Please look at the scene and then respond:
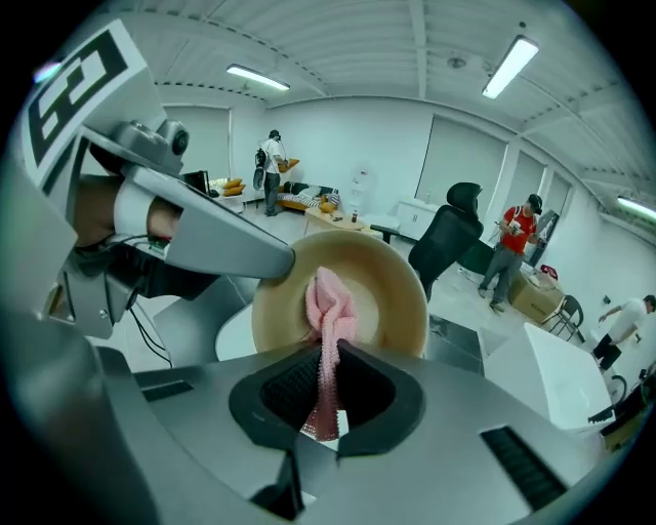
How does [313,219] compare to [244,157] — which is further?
[244,157]

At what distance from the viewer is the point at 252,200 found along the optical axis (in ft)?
12.55

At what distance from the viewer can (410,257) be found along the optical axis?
114.9cm

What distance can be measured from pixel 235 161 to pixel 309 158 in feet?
6.09

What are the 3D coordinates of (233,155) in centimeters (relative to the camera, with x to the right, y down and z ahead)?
(-238.3, -260.9, 289.6)

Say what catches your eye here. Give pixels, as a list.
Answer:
- pink cloth [328, 307]
- bowl [381, 292]

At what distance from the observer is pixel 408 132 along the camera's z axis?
2166 mm

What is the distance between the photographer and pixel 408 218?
2548 millimetres

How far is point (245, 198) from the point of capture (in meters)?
3.67

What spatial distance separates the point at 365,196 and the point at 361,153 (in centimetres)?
88.4

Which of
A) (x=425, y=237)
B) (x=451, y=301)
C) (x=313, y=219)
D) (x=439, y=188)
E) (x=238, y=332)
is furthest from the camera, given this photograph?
(x=439, y=188)

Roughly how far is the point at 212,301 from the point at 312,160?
368.7cm

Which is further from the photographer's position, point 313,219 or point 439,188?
point 439,188

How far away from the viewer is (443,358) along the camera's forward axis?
0.29 metres

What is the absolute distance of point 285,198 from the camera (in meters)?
3.32

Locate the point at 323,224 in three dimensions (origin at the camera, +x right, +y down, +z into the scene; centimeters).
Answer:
(-11.7, -52.9, 202.8)

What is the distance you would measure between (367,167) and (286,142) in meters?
2.12

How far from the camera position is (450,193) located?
0.82 metres
